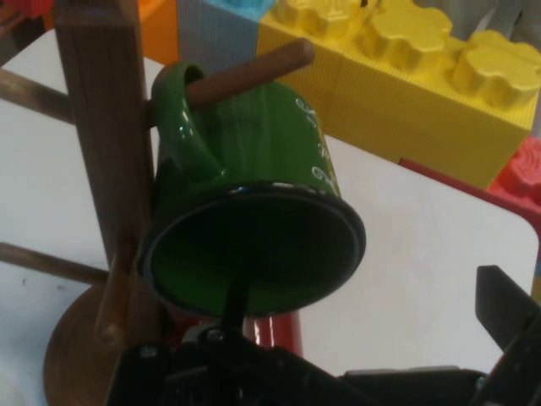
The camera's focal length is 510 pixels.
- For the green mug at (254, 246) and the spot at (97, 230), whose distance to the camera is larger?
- the spot at (97, 230)
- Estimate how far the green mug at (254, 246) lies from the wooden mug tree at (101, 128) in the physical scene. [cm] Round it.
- 10 cm
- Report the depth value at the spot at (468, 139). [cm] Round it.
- 82 cm
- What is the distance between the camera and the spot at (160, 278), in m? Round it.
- 0.21 m
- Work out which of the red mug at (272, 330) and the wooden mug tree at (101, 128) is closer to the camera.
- the wooden mug tree
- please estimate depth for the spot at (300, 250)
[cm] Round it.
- 24 cm
